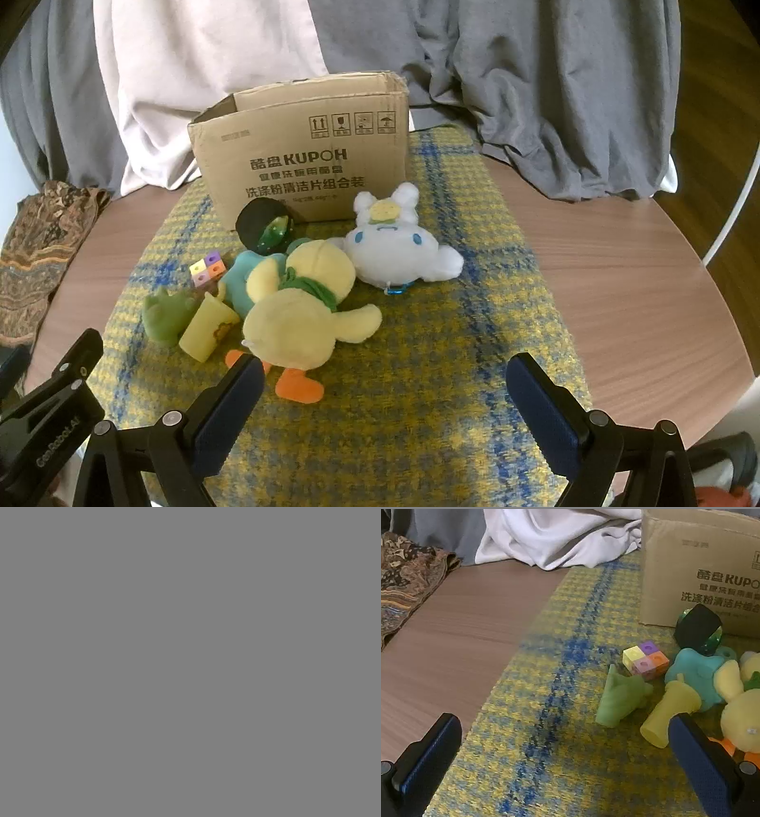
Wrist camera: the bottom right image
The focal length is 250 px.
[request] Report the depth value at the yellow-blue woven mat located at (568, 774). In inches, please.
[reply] Maybe 8.3 inches.
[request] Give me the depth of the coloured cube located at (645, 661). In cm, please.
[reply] 27.4 centimetres from the camera.
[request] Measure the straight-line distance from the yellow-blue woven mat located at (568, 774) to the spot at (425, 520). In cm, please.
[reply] About 73.8 centimetres apart.
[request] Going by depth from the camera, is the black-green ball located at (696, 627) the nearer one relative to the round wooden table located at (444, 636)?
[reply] yes
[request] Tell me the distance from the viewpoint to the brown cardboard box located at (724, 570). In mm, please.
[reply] Approximately 249 millimetres.
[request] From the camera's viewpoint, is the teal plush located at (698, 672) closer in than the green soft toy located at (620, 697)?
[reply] no
